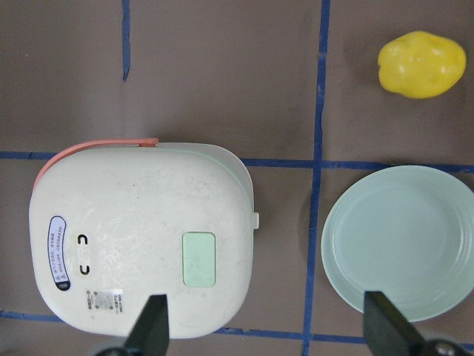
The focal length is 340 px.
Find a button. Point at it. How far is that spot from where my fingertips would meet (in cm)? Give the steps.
Where the fingertips would meet: at (264, 303), depth ≈ 16.0 cm
Button: at (198, 244), depth ≈ 26.8 cm
Forward = object depth − fingertip depth = 26.8 − 16.0 = 10.8 cm
Right of the fingertips ≈ -4.3 cm
Down from the fingertips ≈ -0.7 cm
Straight-line distance = √(forward² + right² + down²) = √(10.8² + (-4.3)² + (-0.7)²) = 11.6 cm
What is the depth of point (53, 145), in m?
0.457
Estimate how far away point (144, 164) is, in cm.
26.8
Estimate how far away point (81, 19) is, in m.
0.431
